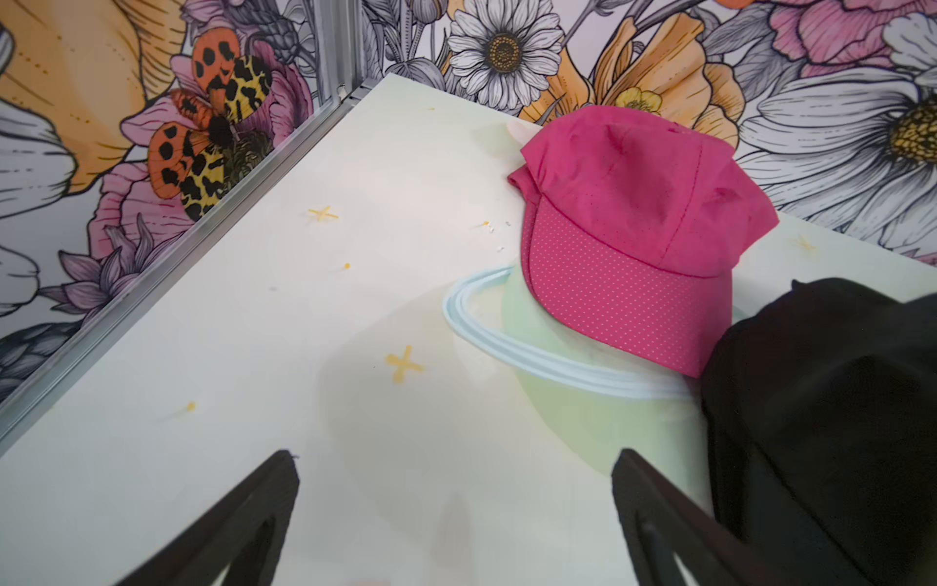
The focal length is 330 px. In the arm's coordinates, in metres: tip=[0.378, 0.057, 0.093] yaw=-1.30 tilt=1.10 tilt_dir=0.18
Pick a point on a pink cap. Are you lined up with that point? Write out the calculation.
Pink cap: at (645, 214)
Where the gripper would land if lowered vertically: (427, 498)
Offset right in the picture: about 0.144 m
Offset up in the picture: about 0.163 m
Picture right, in the arm's axes = (cos(yaw), sin(yaw)) = (cos(-1.30), sin(-1.30)) = (0.267, -0.964)
Picture up, in the arm's axes = (-sin(yaw), cos(yaw)) = (0.964, 0.267)
Move = offset right * picture right + offset up * picture up = 0.144 * (0.267, -0.964) + 0.163 * (0.964, 0.267) = (0.196, -0.095) m
New position = tip + move = (0.378, 0.057) + (0.196, -0.095) = (0.574, -0.038) m
Distance to move = sqrt(0.196^2 + (-0.095)^2) = 0.218 m
Lined up (within 0.02 m)? 0.218 >= 0.02, so no
